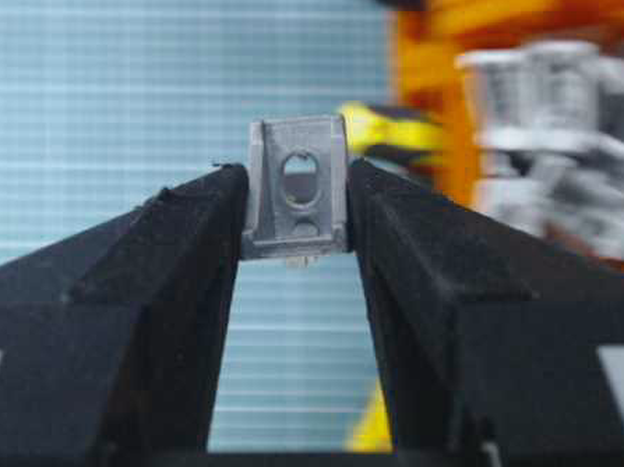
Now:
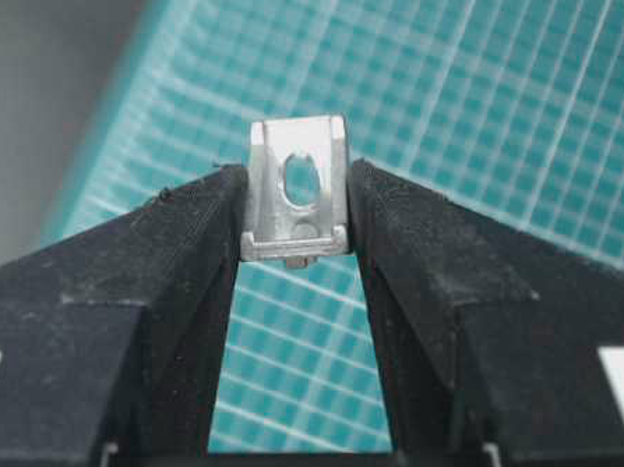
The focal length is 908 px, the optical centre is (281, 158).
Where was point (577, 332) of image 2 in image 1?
on the gripper
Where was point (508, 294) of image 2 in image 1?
on the gripper
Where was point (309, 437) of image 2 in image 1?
hidden
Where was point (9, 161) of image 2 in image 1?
out of view
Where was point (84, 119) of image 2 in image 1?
out of view
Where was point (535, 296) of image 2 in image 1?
on the gripper
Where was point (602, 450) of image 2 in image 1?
on the gripper
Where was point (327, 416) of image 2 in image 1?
hidden
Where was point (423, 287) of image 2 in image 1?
on the gripper
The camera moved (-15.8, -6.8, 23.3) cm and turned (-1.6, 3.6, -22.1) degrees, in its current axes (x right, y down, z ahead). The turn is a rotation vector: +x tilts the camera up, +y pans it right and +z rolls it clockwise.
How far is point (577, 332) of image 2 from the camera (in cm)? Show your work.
Same point in image 1: it moves with the camera, so can't triangulate
Depth ≈ 8.2 cm
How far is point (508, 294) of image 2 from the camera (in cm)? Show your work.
Same point in image 1: it moves with the camera, so can't triangulate
Depth ≈ 9.1 cm
